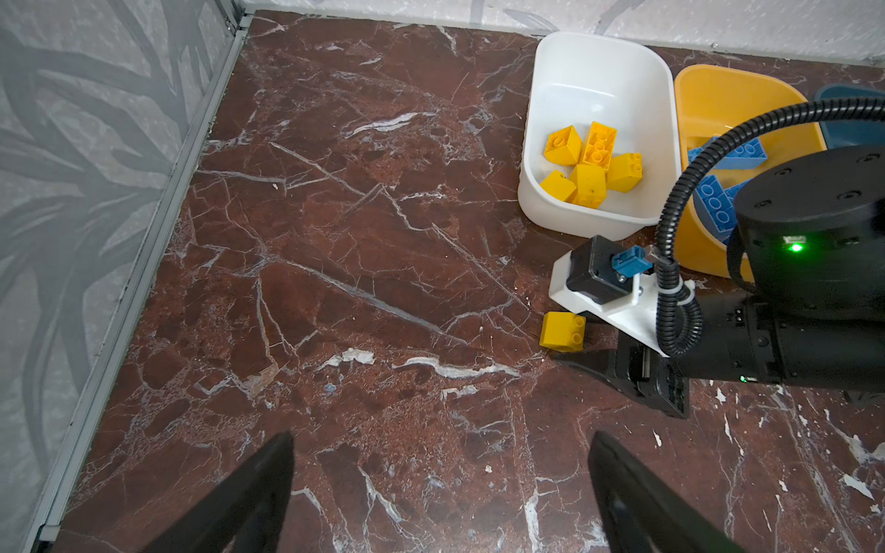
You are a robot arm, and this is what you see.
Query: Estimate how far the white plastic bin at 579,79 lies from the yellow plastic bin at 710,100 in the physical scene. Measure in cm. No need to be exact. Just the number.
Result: 17
